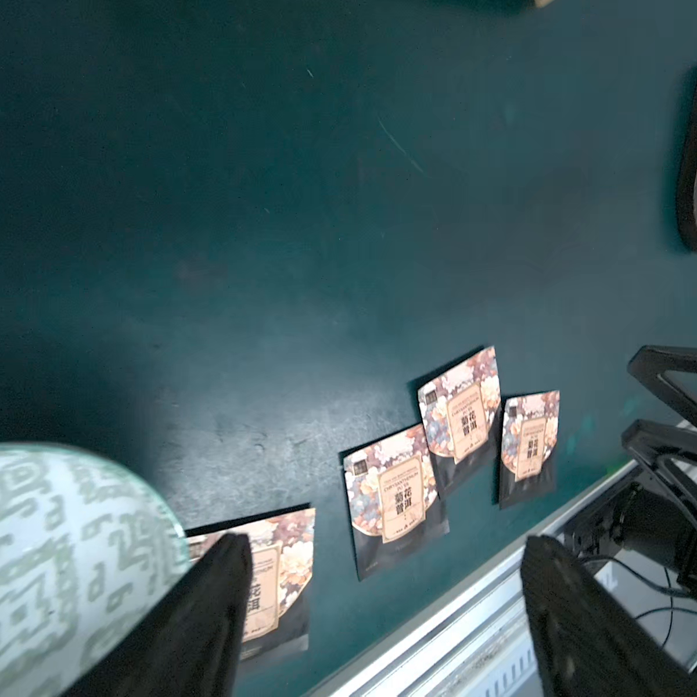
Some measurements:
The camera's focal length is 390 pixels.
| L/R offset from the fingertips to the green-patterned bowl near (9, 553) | 15.8cm to the left |
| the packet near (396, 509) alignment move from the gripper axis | 0.6cm to the right and 13.6cm down |
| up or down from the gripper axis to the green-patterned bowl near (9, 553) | down |
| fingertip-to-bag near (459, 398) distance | 20.6cm |
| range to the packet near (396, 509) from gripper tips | 18.9cm |
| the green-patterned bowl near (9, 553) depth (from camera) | 16.2cm |
